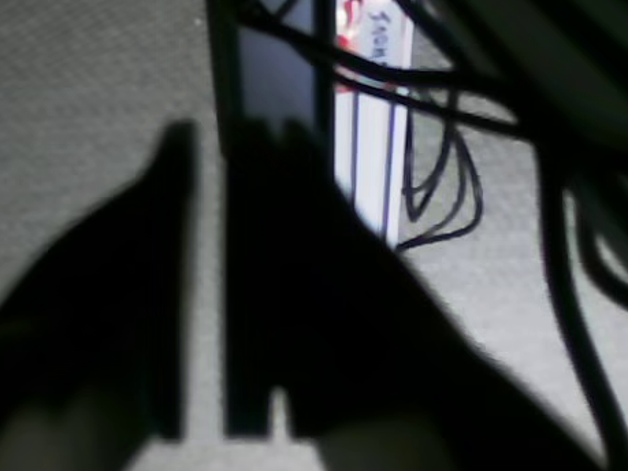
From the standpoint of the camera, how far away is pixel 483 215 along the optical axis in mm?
775

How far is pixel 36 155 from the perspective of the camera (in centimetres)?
67.9

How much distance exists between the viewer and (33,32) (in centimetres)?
61.2

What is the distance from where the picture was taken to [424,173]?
73.6 cm

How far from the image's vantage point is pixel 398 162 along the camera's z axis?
69.0 centimetres

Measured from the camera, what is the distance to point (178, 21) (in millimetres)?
626

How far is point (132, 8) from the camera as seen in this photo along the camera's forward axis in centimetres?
61.3

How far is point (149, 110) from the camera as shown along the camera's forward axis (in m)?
0.669
